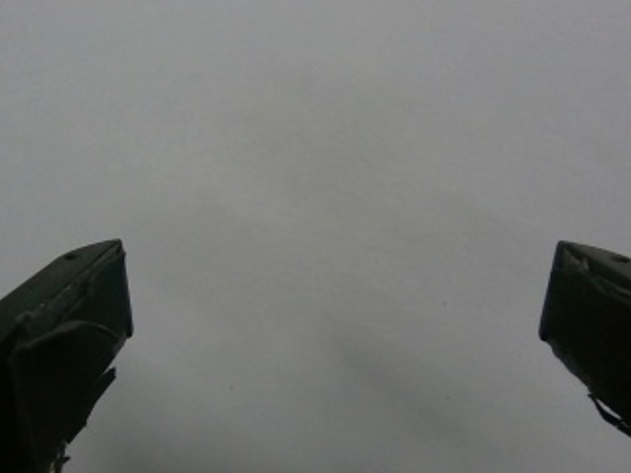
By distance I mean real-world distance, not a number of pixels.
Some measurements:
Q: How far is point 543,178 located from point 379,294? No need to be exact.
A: 3 inches.
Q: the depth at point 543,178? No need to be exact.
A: 7 inches.
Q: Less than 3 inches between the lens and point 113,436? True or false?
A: False.
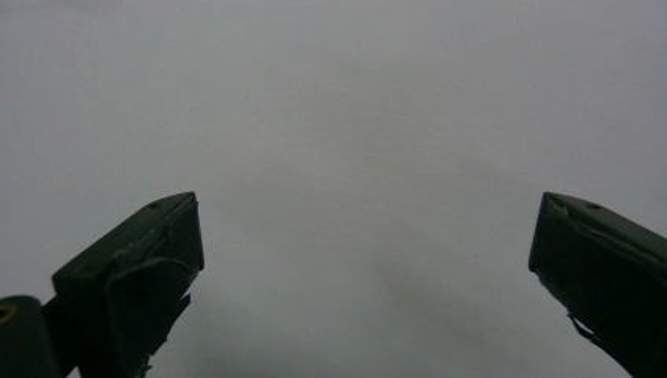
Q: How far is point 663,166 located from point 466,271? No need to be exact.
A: 4 inches.
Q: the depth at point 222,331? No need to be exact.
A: 6 inches.
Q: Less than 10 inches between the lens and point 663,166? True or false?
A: True.
